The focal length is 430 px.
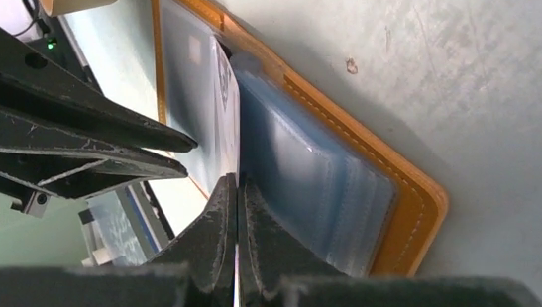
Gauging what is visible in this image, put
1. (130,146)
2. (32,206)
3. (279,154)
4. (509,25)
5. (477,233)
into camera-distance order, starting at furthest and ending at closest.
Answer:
1. (32,206)
2. (130,146)
3. (279,154)
4. (477,233)
5. (509,25)

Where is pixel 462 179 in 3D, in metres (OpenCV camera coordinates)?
(0.041, 0.006, 0.095)

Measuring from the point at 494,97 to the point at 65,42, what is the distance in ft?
1.524

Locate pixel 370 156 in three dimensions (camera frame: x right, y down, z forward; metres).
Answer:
(0.024, 0.001, 0.107)

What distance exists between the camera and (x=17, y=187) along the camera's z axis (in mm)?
216

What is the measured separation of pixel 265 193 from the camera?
13.2cm

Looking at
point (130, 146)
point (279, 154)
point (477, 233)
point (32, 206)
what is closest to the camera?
point (477, 233)

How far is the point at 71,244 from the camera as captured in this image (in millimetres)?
1826

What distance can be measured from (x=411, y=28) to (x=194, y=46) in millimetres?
98

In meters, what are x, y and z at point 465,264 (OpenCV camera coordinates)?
(0.045, 0.026, 0.103)

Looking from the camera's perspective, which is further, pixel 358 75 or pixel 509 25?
pixel 358 75

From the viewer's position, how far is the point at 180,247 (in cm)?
8.5

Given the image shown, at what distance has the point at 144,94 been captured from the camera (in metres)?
0.276

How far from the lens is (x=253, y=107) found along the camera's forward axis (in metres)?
0.124

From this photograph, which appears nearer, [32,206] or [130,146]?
[130,146]

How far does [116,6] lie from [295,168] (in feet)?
0.671

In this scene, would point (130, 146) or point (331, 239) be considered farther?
point (130, 146)

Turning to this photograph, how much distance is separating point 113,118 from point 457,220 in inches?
5.80

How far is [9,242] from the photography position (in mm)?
1611

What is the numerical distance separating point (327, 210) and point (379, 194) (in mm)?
14

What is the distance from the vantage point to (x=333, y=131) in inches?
4.50

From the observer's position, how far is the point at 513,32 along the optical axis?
7.6 cm

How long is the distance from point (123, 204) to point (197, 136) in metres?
0.300
